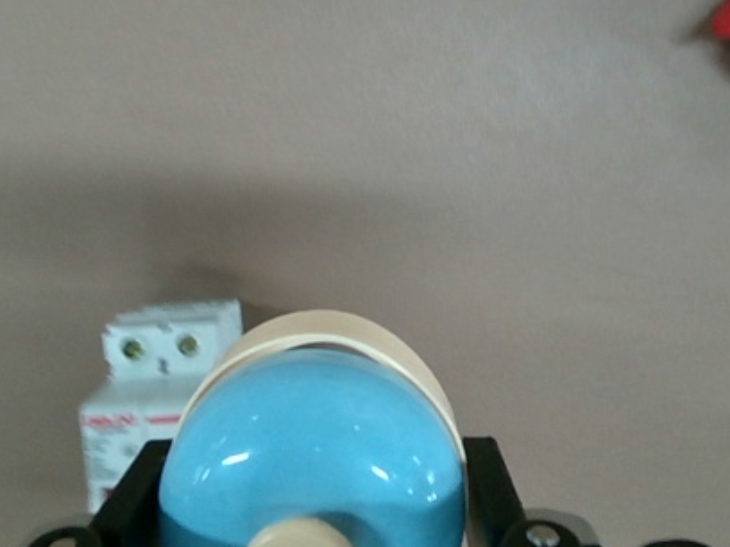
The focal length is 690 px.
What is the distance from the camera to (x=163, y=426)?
0.648 feet

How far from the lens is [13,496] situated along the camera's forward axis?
0.27 meters

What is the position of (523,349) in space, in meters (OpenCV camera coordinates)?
(0.059, 0.028, 0.262)

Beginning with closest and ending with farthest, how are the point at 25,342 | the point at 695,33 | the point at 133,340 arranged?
1. the point at 133,340
2. the point at 695,33
3. the point at 25,342

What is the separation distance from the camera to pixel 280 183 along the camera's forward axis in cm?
25.0

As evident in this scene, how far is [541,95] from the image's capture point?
244mm

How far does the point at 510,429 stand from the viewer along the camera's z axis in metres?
0.27

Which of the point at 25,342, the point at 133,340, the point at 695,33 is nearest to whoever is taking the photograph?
the point at 133,340

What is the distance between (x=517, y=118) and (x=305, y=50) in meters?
0.08

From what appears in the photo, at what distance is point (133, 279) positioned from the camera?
0.26 m

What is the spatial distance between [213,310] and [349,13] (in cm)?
11.4

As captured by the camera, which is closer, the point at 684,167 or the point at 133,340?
the point at 133,340

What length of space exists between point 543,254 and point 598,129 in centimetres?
5.0

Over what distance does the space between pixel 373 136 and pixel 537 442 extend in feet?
0.43

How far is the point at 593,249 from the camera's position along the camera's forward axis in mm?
255

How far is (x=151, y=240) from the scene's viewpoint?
0.25 metres

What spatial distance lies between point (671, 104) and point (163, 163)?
18.5 cm

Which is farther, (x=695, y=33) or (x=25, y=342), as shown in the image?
(x=25, y=342)

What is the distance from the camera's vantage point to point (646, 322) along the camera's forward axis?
0.26 metres

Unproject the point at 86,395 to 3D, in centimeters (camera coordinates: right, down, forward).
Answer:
(-10.5, 4.6, 26.4)

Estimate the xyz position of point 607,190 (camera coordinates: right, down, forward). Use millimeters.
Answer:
(88, -31, 251)

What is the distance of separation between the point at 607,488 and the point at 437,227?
0.12 metres

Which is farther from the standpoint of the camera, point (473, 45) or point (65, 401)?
point (65, 401)
